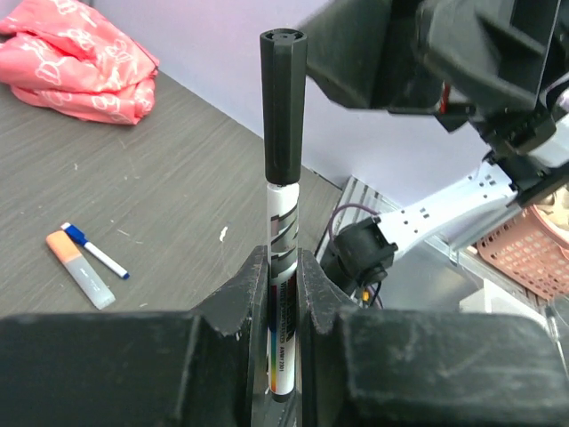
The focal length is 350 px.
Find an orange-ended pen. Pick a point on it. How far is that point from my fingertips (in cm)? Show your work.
Where the fingertips would meet: pixel (279, 254), depth ≈ 14.9 cm
Orange-ended pen: pixel (60, 244), depth ≈ 43.3 cm
Forward = object depth − fingertip depth = 43.3 − 14.9 = 28.4 cm
Right of the fingertips ≈ -28.0 cm
Down from the fingertips ≈ 2.0 cm
Total distance = √(forward² + right² + down²) = √(28.4² + (-28.0)² + 2.0²) = 39.9 cm
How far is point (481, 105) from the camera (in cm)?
15.0
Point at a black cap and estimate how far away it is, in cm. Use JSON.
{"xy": [283, 46], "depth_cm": 8.5}
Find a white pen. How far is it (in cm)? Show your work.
Position in the image: (76, 235)
Edges: (64, 224), (126, 278)
Span in the image = √((126 − 64)² + (278 − 224)²) = 82 px
Physical span ≈ 11.0 cm
Distance from the camera = focal length × physical span ÷ span in the image = 350 × 11.0 ÷ 82 = 47.0 cm
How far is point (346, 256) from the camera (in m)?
0.51
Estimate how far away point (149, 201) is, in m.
0.55
